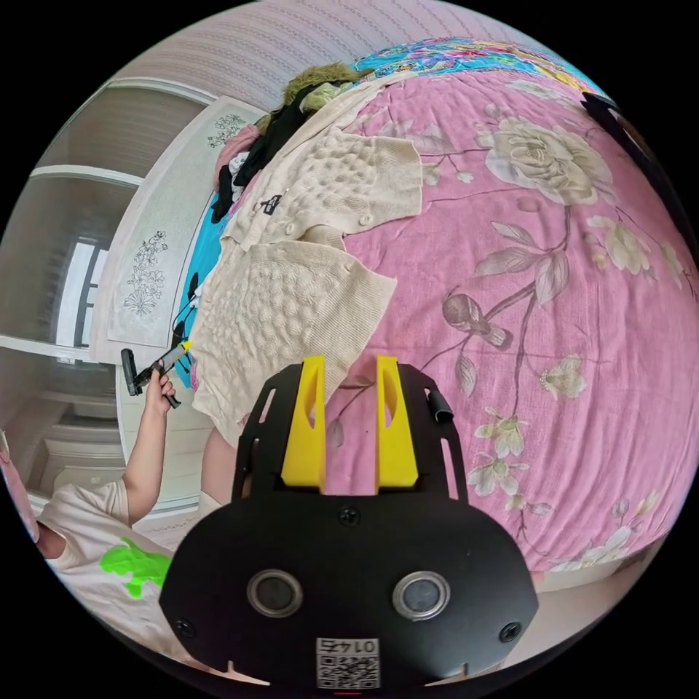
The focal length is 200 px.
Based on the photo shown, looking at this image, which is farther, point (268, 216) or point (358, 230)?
point (268, 216)

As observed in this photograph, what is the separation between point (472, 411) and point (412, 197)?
20.6cm

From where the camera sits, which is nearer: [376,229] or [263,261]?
[376,229]

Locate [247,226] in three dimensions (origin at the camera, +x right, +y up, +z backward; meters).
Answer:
(-0.208, 0.270, -0.346)

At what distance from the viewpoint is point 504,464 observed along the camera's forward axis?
0.104m

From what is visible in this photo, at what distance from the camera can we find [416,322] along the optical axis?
0.150 m

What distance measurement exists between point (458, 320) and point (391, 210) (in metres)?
0.136

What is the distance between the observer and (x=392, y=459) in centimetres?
6.4

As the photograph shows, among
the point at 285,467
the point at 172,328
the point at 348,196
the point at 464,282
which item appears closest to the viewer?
the point at 285,467

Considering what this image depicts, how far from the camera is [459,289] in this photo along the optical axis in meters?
0.133

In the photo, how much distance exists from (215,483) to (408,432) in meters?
0.478

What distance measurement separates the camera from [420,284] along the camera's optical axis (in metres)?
0.152

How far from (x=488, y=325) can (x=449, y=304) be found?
3.2 cm

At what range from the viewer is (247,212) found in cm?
36.1

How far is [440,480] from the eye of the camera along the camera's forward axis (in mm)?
56

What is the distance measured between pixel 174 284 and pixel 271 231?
0.770 meters

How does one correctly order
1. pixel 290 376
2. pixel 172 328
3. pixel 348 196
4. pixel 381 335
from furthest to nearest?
pixel 172 328 > pixel 348 196 > pixel 381 335 > pixel 290 376

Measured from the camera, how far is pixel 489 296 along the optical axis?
0.119m

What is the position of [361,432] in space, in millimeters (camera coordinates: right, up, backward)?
(12, -66, -170)

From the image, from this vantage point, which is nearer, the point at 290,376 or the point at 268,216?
the point at 290,376

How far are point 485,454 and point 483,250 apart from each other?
0.494 ft

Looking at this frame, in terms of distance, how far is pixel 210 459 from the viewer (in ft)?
1.225

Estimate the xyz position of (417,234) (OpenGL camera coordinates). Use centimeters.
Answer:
(6.4, 11.0, -16.0)
